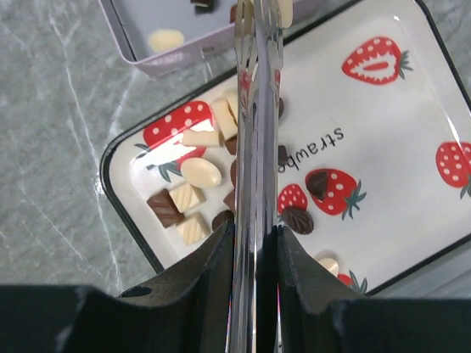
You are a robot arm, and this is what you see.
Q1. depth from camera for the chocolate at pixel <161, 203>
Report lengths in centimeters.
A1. About 32.1 cm from the camera.

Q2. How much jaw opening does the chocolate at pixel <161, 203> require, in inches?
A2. Somewhere near 0.8 in.

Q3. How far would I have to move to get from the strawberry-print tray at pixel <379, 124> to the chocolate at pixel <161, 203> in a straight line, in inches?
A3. Straight line: 9.1 in.

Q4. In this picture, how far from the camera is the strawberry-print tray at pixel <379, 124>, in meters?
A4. Estimated at 0.337 m.

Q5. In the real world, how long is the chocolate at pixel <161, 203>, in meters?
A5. It's about 0.034 m long.

